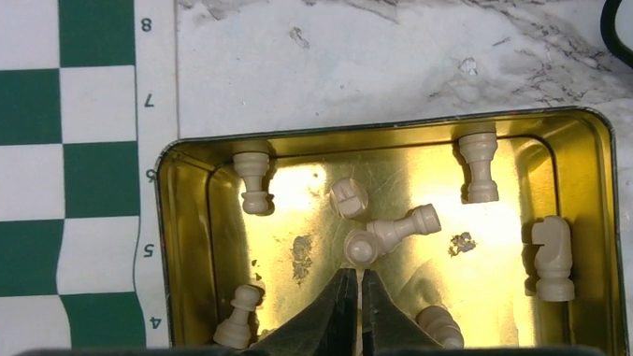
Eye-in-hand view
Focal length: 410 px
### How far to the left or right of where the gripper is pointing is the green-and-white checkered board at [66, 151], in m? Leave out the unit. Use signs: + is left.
0.146

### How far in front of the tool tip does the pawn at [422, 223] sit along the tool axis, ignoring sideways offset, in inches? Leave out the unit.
1.5

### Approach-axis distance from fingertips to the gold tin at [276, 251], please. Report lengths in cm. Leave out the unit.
3.6

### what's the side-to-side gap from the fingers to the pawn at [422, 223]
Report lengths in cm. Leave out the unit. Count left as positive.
-2.7

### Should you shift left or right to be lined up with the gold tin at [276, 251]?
left

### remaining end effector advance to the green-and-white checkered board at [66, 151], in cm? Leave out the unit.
7.4

